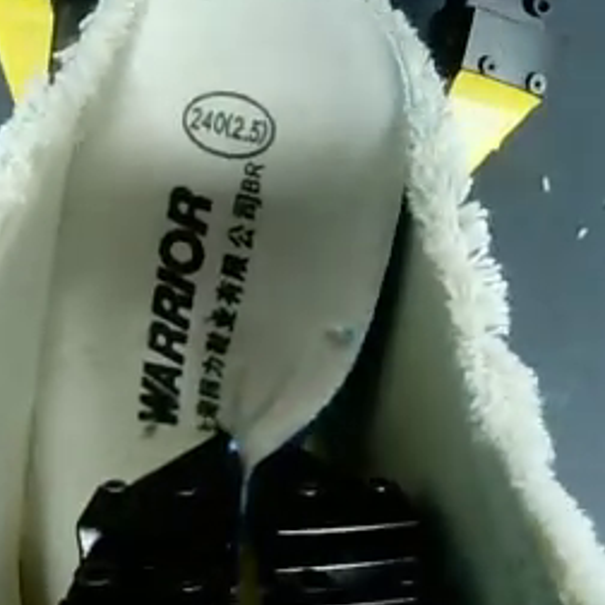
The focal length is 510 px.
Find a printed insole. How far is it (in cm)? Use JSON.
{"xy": [238, 169], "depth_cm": 9.2}
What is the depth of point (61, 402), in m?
0.097
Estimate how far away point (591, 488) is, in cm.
12.0
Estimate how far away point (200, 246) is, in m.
0.094
